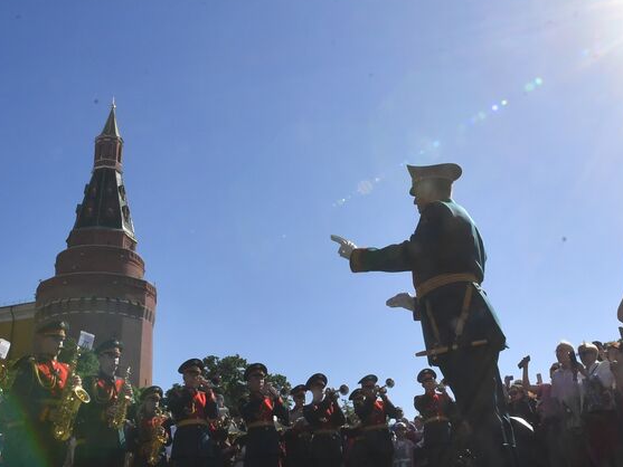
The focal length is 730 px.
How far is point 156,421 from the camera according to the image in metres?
9.72

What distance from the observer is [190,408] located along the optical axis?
7.98 meters

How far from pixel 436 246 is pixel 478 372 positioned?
0.75 m

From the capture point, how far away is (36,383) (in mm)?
6811

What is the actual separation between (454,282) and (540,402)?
5994 mm

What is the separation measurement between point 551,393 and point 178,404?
4.38 m

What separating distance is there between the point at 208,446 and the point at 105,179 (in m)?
65.7

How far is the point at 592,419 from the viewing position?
7.75 meters

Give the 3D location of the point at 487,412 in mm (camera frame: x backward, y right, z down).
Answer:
(-3969, 952, 974)

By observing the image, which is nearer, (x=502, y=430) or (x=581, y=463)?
(x=502, y=430)

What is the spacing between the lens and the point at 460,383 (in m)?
4.06

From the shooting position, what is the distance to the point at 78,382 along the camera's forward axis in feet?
24.1

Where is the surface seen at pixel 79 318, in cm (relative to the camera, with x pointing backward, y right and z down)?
(-5796, -1832, 681)

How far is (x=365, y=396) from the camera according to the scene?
10.5 m

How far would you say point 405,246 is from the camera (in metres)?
4.29

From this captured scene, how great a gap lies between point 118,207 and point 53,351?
6334 centimetres

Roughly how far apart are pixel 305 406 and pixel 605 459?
4471 mm

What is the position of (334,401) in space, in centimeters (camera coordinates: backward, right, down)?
(-1032, 33, 238)

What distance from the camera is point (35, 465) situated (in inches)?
254
